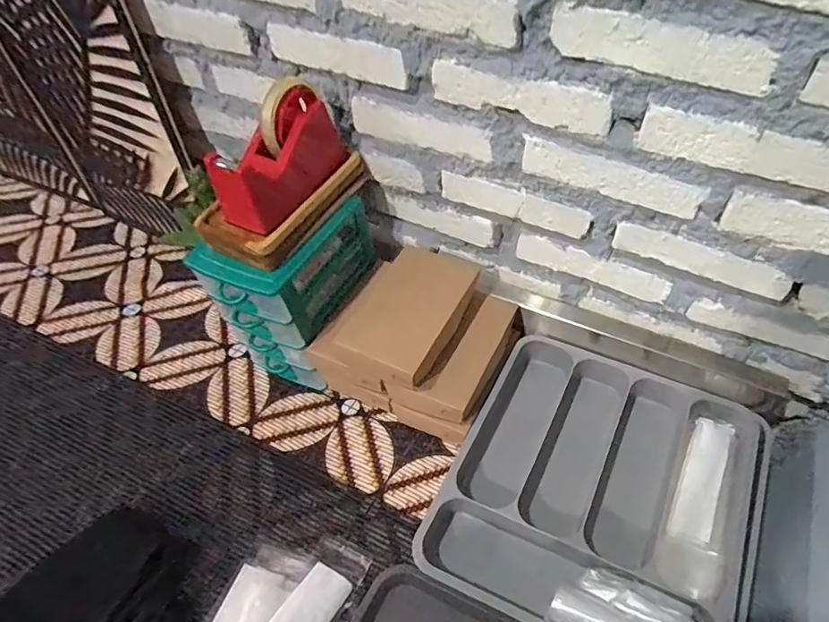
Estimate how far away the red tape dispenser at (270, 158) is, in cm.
55.3
